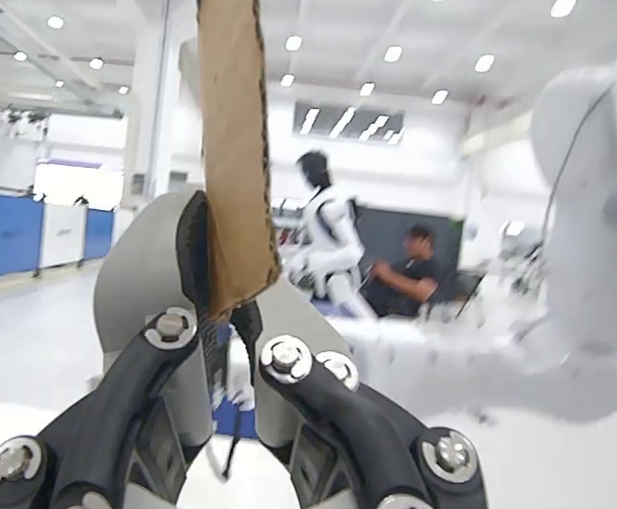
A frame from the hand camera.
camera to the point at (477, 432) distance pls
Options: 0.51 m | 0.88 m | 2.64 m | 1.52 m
2.64 m
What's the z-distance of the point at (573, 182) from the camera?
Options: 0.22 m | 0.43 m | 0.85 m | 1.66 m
0.43 m
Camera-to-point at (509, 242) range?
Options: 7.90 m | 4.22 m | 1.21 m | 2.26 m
7.90 m
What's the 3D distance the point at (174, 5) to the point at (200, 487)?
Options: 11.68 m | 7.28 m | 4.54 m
7.28 m
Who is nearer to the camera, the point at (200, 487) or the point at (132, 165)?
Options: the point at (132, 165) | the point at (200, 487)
the point at (200, 487)
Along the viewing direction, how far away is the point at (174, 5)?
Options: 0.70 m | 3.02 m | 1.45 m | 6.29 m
6.29 m
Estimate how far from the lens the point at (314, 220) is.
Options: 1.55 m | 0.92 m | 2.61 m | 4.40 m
2.61 m
